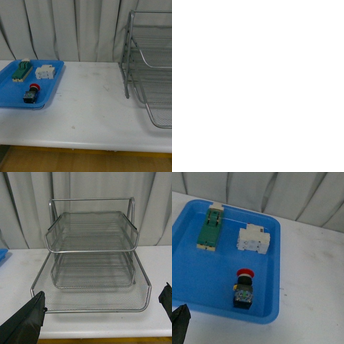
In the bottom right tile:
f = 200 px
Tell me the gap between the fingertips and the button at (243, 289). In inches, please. 11 inches
